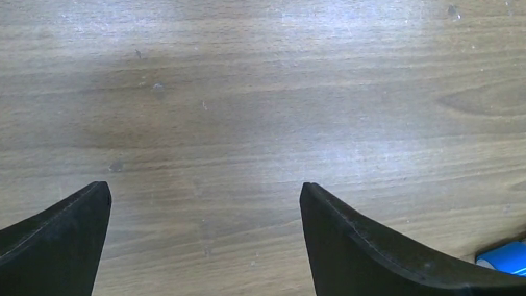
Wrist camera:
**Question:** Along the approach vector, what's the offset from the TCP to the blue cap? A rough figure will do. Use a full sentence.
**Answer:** In the pointing direction, the distance still to close between the jaws and the blue cap is 4 cm.

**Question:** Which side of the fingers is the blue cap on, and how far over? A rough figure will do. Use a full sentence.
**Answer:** Laterally, the blue cap lies away from the gripper tips by 21 cm right.

